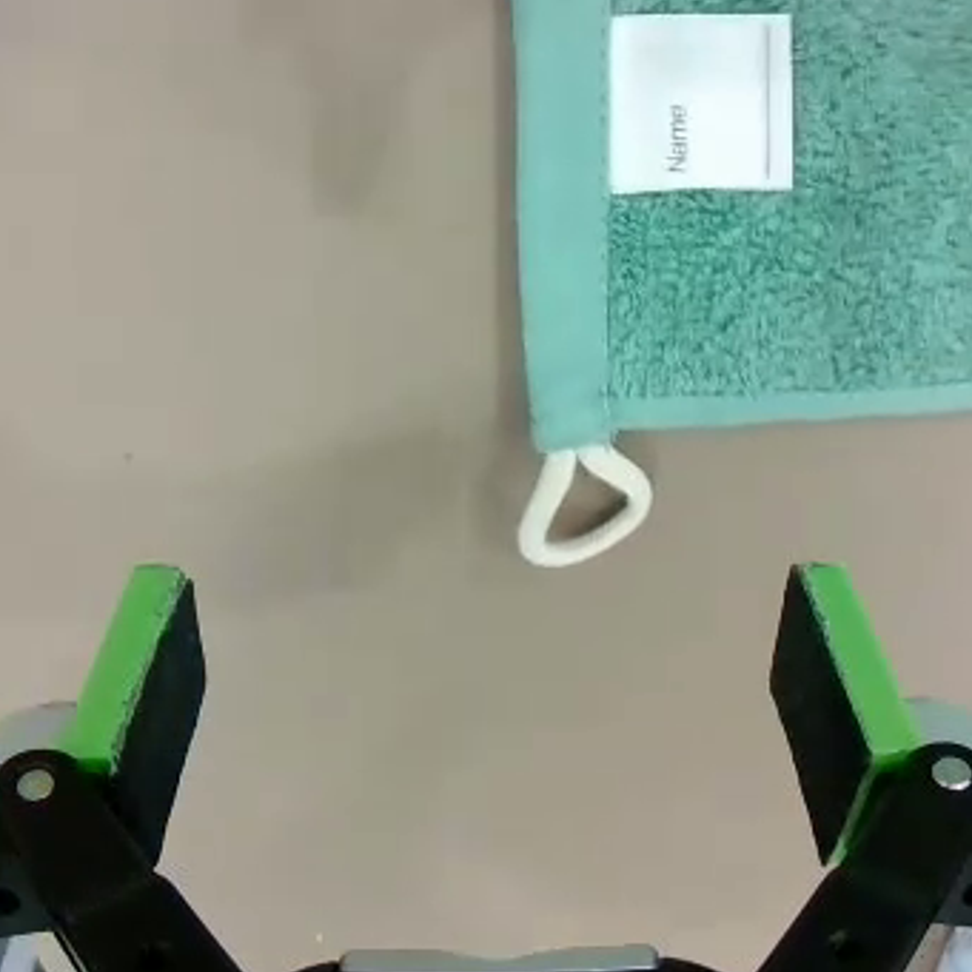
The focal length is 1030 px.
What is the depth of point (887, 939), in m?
0.069
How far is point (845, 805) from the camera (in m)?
0.099
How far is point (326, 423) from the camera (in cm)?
20.8
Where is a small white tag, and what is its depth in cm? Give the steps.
Pixel: (699, 109)
Edge pixels: (701, 15), (701, 189)
Span in pixels = 189 − 15 = 174 px
Real span ≈ 3.2 cm
Distance from the camera = focal length × real span ÷ span in pixels = 1030 × 3.2 ÷ 174 = 18.9 cm
